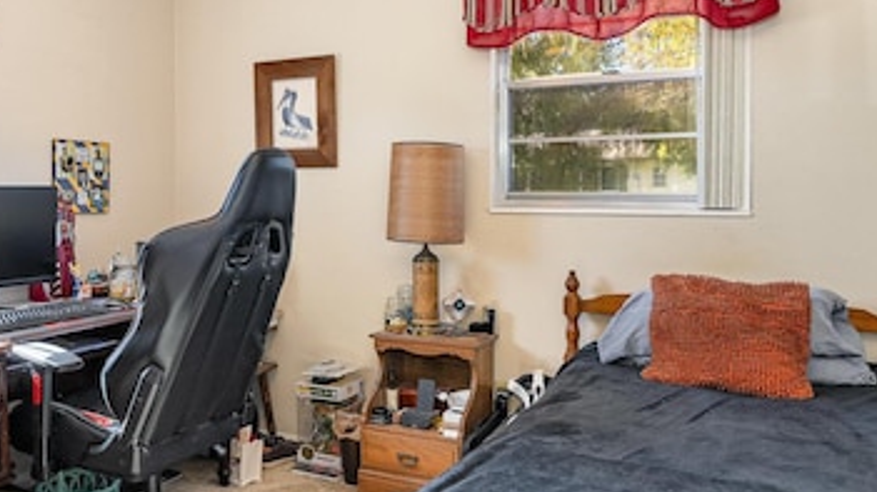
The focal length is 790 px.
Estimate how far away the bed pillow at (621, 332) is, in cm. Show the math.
Endpoints: (637, 290), (637, 367)
True size ~ 27.4 cm
Size in the image = 367 - 290 = 77 px
Distance = focal length * true size / size in the image = 790 * 27.4 / 77 = 281.1 cm
